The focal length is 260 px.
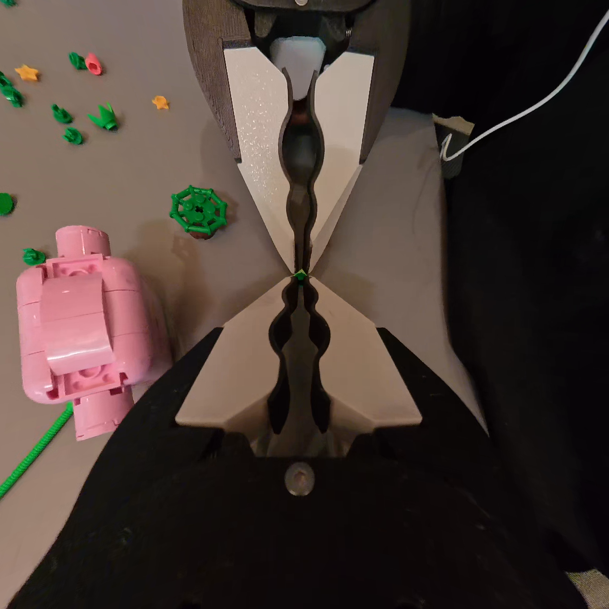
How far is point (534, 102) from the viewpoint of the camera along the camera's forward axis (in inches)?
6.77

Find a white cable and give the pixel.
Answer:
(529, 111)

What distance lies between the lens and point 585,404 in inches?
5.30

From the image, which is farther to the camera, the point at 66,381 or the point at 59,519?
the point at 59,519

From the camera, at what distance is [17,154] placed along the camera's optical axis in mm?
135

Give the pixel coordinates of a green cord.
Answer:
(33, 451)

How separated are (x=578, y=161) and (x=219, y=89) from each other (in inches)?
7.59

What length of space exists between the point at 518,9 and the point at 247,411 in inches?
12.00

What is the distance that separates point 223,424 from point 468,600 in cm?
5.3

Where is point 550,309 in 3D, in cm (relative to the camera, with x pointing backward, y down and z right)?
(-14.9, 0.3, 14.4)

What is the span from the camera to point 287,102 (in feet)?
0.366

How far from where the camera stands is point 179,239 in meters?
0.149

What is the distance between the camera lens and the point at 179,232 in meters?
0.150

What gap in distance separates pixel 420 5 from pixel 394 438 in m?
0.275

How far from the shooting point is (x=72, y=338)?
0.079 metres

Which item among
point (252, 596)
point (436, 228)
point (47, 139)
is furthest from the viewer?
point (436, 228)

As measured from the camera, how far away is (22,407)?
10.9 cm

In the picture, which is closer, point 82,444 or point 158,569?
point 158,569

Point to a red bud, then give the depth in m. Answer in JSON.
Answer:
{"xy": [94, 64], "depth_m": 0.158}

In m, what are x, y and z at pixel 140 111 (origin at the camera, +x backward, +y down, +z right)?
(-0.164, -0.124, -0.105)

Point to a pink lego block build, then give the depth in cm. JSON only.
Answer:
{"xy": [75, 323], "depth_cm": 8.0}
